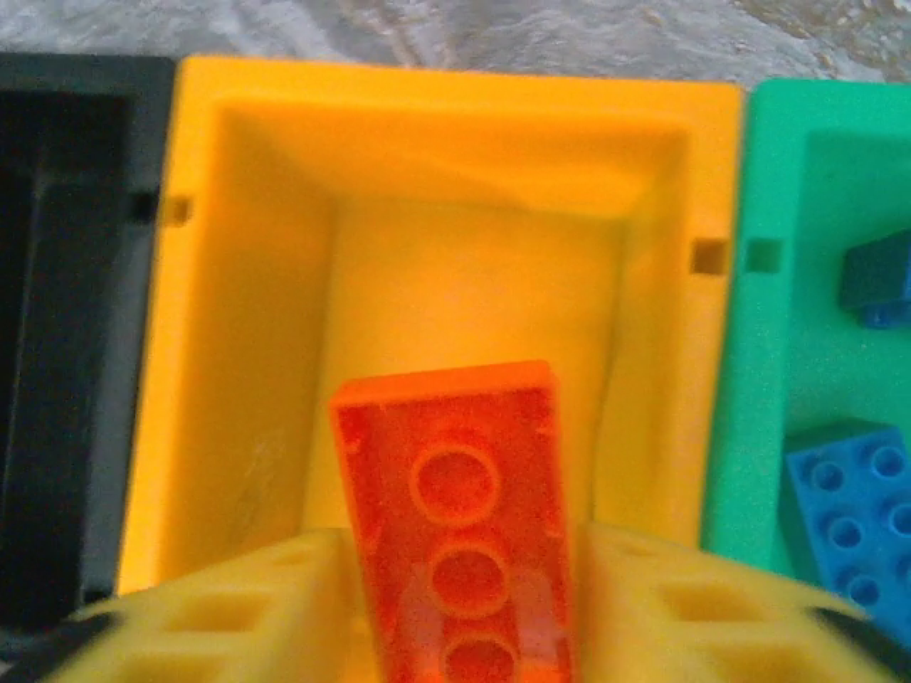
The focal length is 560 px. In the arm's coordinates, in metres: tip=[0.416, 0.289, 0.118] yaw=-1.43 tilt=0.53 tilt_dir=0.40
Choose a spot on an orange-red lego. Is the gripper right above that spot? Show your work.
Orange-red lego: pixel (456, 484)
Where the gripper would land: (463, 552)
Error right in the image ≈ 0.001 m
Error up in the image ≈ 0.014 m
Image right, in the arm's axes = (cos(yaw), sin(yaw)) = (cos(-1.43), sin(-1.43)) = (0.140, -0.990)
Image up, in the arm's axes = (-sin(yaw), cos(yaw)) = (0.990, 0.140)
Move = error right * image right + error up * image up = 0.001 * (0.140, -0.990) + 0.014 * (0.990, 0.140) = (0.014, 0.001) m
Goal = tip + move = (0.416, 0.289) + (0.014, 0.001) = (0.430, 0.290) m
Length of the move = sqrt(0.014^2 + 0.001^2) = 0.014 m
Lined up (within 0.02 m)? 0.014 < 0.02, so yes
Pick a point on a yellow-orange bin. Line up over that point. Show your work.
Yellow-orange bin: pixel (256, 285)
Where the gripper would land: (463, 552)
Error right in the image ≈ -0.060 m
Error up in the image ≈ 0.055 m
Image right, in the arm's axes = (cos(yaw), sin(yaw)) = (cos(-1.43), sin(-1.43)) = (0.140, -0.990)
Image up, in the arm's axes = (-sin(yaw), cos(yaw)) = (0.990, 0.140)
Move = error right * image right + error up * image up = -0.060 * (0.140, -0.990) + 0.055 * (0.990, 0.140) = (0.046, 0.067) m
Goal = tip + move = (0.416, 0.289) + (0.046, 0.067) = (0.462, 0.356) m
Length of the move = sqrt(0.046^2 + 0.067^2) = 0.081 m
Already lined up (within 0.02 m)? 0.081 >= 0.02, so no
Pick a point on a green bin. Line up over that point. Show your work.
Green bin: pixel (770, 399)
Where the gripper would land: (463, 552)
Error right in the image ≈ 0.056 m
Error up in the image ≈ 0.023 m
Image right, in the arm's axes = (cos(yaw), sin(yaw)) = (cos(-1.43), sin(-1.43)) = (0.140, -0.990)
Image up, in the arm's axes = (-sin(yaw), cos(yaw)) = (0.990, 0.140)
Move = error right * image right + error up * image up = 0.056 * (0.140, -0.990) + 0.023 * (0.990, 0.140) = (0.031, -0.052) m
Goal = tip + move = (0.416, 0.289) + (0.031, -0.052) = (0.447, 0.237) m
Length of the move = sqrt(0.031^2 + (-0.052)^2) = 0.061 m
Already lined up (within 0.02 m)? 0.061 >= 0.02, so no
